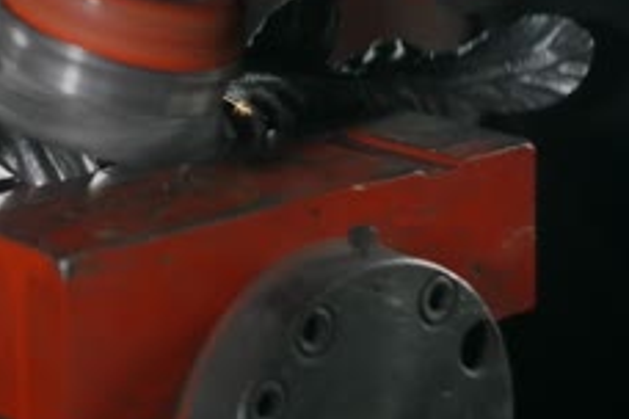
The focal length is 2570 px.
Input: Which one is less deep in the scene, the red rubber backing pad seen at (x=120, y=6) or the metal workpiece seen at (x=395, y=75)?
Output: the red rubber backing pad
Input: distance from camera to the grinder head seen at (x=108, y=48)?
Output: 77.2 centimeters
